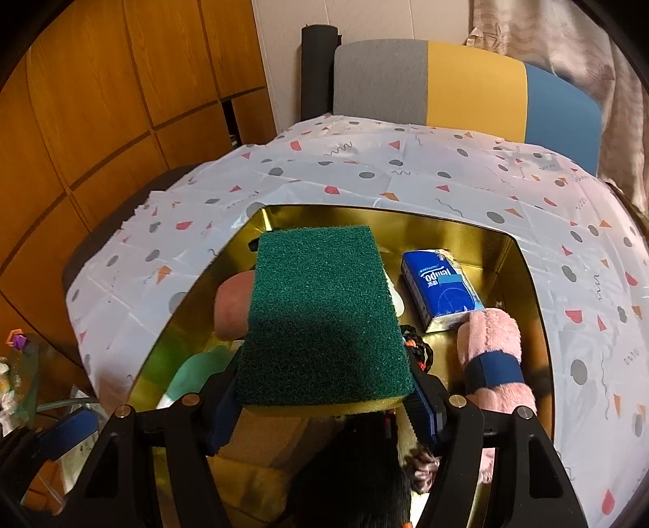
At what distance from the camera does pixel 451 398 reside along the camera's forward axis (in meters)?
0.074

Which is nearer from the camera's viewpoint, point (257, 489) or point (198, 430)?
point (198, 430)

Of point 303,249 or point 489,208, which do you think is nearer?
point 303,249

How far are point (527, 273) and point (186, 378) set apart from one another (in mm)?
277

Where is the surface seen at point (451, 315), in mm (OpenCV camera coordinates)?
(97, 24, 170)

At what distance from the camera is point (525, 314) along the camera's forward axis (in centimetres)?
15.0

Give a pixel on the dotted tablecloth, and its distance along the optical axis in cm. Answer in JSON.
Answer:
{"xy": [446, 163], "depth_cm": 44.1}

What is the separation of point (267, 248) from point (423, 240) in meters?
0.166

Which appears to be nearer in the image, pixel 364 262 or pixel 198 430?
pixel 198 430

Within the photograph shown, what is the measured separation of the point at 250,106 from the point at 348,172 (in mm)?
1029

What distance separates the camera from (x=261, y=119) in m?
1.129

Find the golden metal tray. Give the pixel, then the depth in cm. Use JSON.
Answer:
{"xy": [519, 262], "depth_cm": 17.0}

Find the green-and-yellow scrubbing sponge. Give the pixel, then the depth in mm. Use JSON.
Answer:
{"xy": [321, 313], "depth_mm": 107}

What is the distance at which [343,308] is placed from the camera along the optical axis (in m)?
0.108

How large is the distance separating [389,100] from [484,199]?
658 millimetres

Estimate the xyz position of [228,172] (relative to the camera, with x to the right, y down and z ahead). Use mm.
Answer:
(-207, -244, 483)

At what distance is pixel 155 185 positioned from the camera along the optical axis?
1.954 ft

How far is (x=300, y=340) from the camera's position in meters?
0.100

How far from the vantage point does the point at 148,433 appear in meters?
0.057

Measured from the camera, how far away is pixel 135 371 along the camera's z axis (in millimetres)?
192
